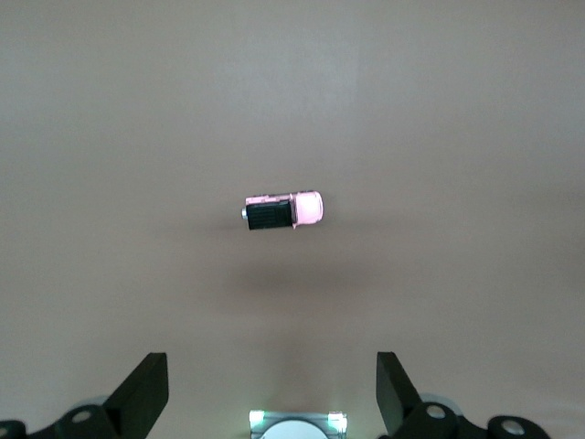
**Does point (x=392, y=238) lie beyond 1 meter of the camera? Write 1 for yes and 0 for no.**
0

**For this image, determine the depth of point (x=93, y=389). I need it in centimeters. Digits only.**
70.2

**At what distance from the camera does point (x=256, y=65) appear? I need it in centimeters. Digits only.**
54.9

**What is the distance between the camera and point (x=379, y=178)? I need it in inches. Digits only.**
23.2

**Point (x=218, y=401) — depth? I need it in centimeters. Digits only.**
70.2

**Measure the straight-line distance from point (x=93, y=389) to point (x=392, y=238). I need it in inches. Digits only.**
25.8

